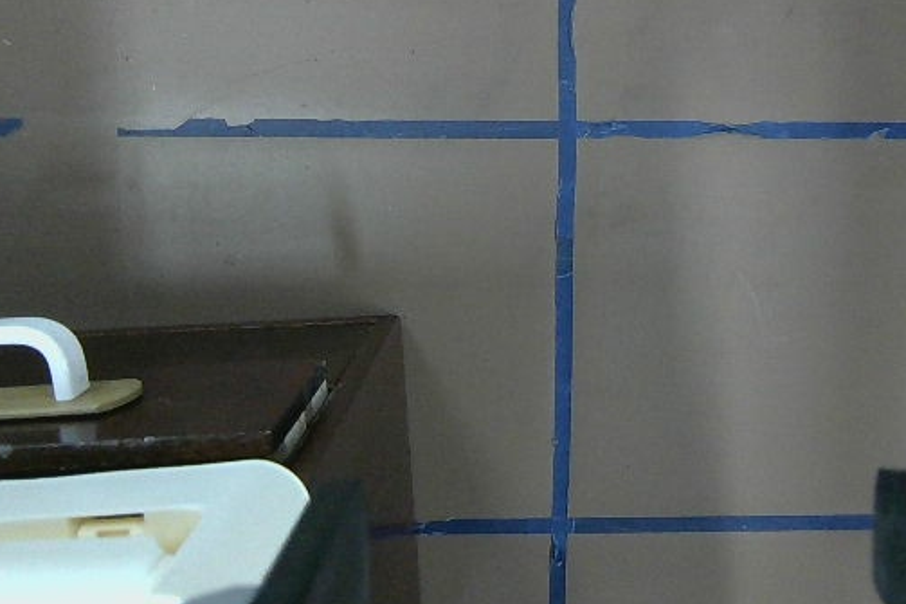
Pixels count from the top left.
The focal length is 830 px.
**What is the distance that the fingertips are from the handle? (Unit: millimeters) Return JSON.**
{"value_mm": 305}

